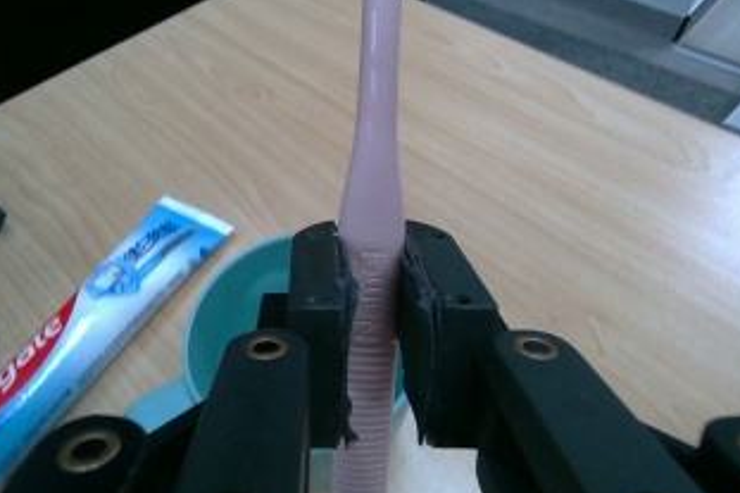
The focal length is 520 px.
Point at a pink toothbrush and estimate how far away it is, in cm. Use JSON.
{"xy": [372, 175], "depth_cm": 8.8}
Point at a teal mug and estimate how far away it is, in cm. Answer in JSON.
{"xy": [229, 296], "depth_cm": 21.3}
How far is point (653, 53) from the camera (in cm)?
137.4
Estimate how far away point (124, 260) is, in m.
0.308
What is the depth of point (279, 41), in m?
0.475
